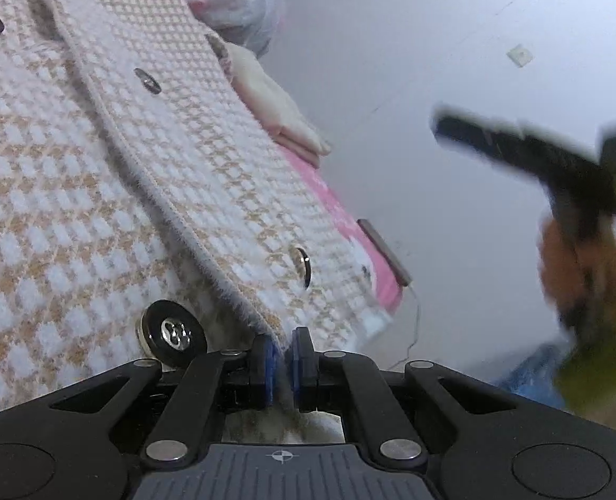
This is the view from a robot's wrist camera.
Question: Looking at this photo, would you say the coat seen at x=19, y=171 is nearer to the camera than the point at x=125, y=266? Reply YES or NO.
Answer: YES

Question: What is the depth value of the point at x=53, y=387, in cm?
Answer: 8.6 centimetres

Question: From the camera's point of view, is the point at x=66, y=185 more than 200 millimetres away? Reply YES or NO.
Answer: NO

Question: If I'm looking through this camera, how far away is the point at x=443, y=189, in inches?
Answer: 55.9 inches

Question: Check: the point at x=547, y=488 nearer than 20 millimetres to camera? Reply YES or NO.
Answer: NO

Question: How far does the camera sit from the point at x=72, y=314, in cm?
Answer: 10.1 centimetres

